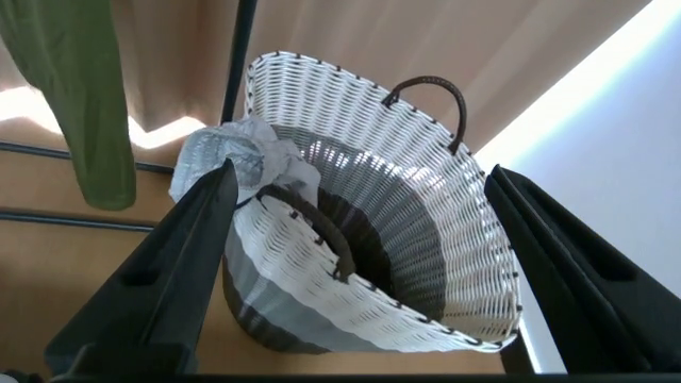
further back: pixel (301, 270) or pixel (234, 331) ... pixel (234, 331)
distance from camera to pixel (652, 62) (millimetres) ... 702
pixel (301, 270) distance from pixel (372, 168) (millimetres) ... 334
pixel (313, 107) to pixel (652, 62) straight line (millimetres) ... 706
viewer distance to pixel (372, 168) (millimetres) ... 717
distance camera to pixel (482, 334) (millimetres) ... 465
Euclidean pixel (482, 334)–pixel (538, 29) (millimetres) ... 648
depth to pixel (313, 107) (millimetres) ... 658
